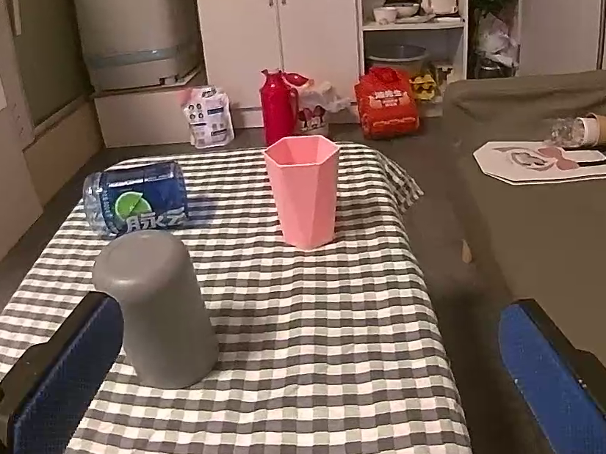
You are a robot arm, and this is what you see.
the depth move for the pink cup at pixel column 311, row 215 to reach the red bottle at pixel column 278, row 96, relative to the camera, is farther
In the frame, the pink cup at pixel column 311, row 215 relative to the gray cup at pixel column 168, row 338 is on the right.
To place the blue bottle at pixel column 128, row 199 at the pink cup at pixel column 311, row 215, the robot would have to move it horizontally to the right in the image.
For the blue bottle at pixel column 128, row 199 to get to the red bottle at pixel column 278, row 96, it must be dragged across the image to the right.
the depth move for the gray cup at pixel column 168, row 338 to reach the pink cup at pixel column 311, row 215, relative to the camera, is farther
